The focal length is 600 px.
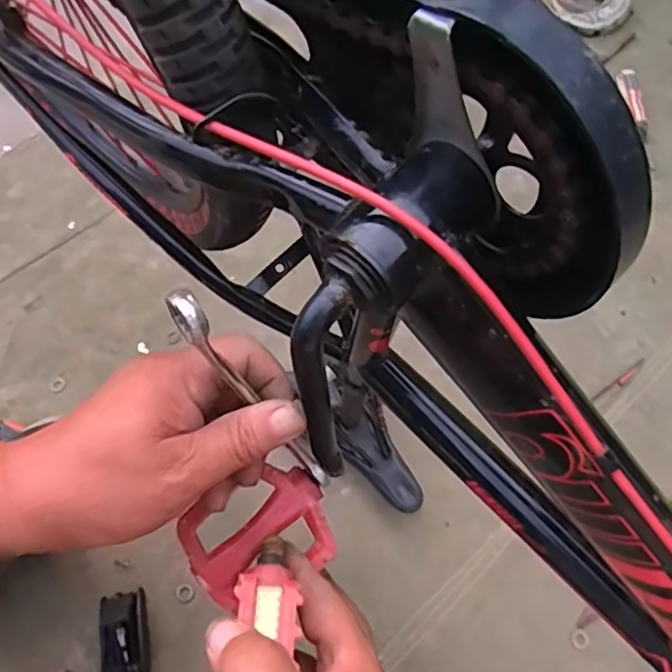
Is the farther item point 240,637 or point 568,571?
point 568,571

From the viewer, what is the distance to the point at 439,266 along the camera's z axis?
25.8 centimetres

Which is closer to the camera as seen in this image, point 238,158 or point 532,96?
point 532,96

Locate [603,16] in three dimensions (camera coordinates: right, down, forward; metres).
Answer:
(0.450, -0.536, 1.010)

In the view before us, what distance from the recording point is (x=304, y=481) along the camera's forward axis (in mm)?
343

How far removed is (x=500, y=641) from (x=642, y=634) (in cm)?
27.9

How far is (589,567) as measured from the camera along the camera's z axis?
431mm

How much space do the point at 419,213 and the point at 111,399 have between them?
156mm

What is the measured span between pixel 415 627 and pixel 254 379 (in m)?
0.499

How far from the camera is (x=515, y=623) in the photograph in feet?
2.207

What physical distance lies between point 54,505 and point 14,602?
1.731ft

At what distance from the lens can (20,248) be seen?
859 millimetres

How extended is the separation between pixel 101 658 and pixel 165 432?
18.96 inches

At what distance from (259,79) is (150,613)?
1.927ft

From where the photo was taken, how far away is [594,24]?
3.314ft

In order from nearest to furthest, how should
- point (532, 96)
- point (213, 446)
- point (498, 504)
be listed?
point (532, 96)
point (213, 446)
point (498, 504)

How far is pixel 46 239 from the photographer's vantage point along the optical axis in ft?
2.849

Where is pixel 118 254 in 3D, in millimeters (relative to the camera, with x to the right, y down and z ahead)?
(-304, -113, 839)

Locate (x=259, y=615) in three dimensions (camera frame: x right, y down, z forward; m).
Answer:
(-0.032, 0.119, 0.255)

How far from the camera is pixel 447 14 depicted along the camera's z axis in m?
0.213

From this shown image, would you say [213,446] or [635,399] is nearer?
[213,446]

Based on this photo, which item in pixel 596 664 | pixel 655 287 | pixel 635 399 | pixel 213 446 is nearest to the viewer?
pixel 213 446

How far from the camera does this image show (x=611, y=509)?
296 millimetres
